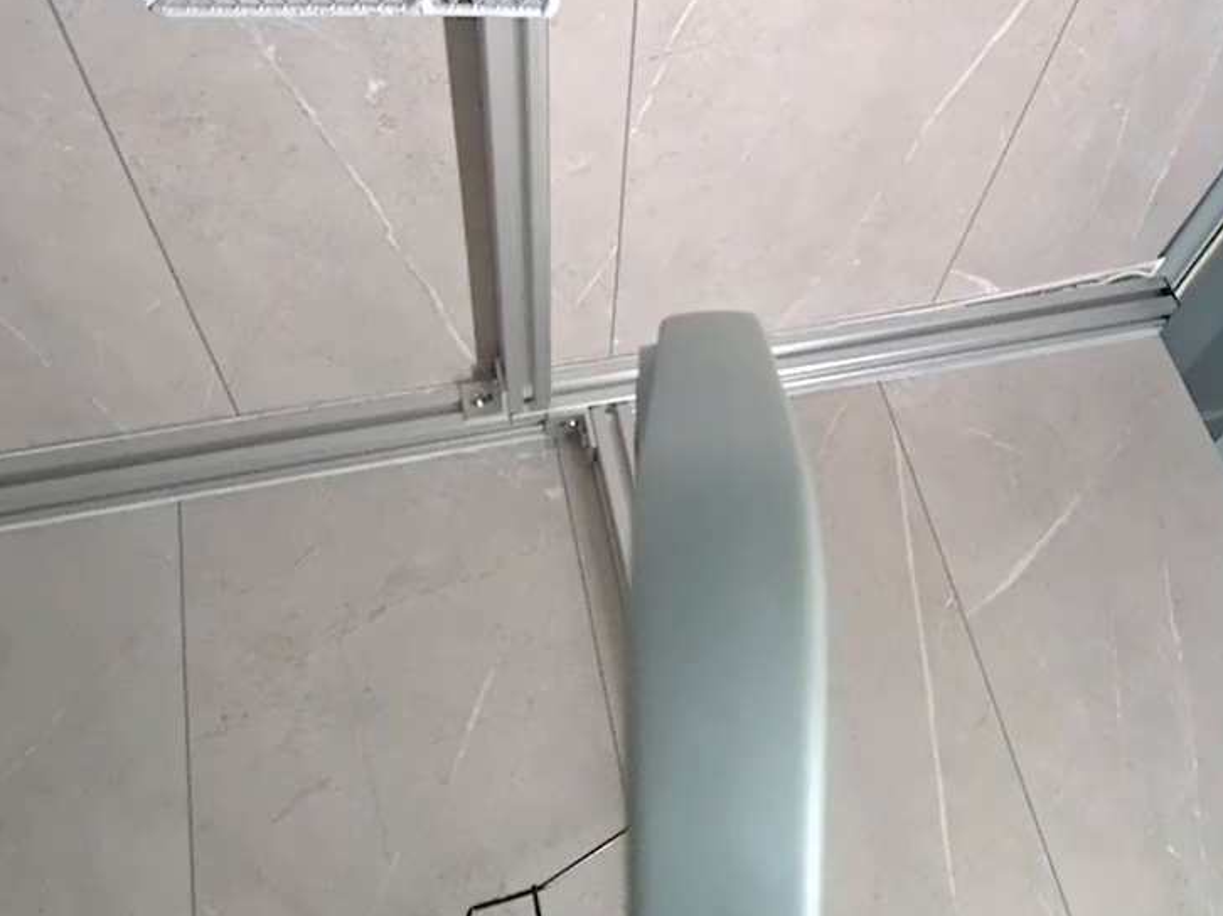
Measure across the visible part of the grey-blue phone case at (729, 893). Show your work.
Real size: about 1.1 cm
Edge pixels: (629, 891), (821, 895)
Size in pixels = sqrt((821 - 629)^2 + (895 - 891)^2) = 192 px
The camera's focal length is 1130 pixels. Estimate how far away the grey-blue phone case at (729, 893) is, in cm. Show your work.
Distance from the camera = focal length * real size / size in pixels = 1130 * 1.1 / 192 = 6.5 cm
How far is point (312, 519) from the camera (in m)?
0.763
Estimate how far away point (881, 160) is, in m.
0.705
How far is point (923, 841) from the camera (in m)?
0.707
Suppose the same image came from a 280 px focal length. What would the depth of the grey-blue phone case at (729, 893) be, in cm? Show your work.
Distance from the camera = focal length * real size / size in pixels = 280 * 1.1 / 192 = 1.6 cm
